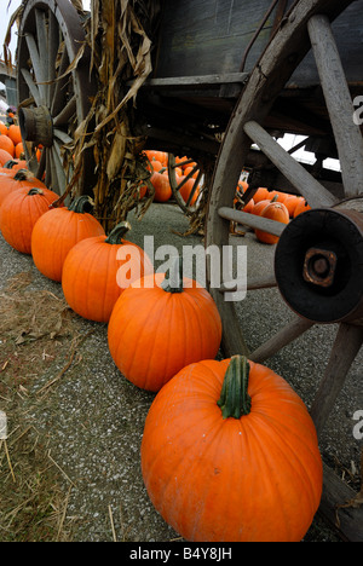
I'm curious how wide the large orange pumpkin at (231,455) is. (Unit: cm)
35.7 cm
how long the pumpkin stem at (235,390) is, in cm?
Looks like 11.2 cm.
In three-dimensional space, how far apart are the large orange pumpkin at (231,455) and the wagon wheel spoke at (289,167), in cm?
They're about 62.8 cm apart.
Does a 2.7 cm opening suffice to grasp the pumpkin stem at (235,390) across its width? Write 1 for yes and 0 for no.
0
